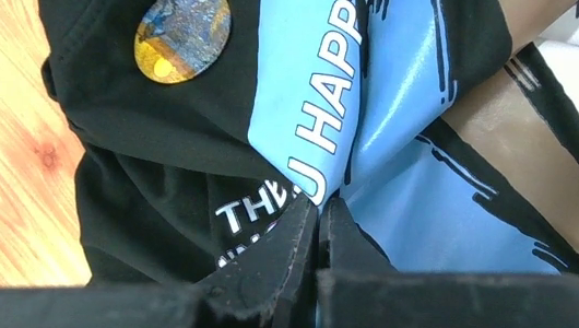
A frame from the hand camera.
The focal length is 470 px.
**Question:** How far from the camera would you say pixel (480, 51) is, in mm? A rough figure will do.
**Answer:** 136 millimeters

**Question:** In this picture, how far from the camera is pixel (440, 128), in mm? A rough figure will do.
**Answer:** 160 millimeters

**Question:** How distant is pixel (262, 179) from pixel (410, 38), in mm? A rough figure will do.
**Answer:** 70 millimeters

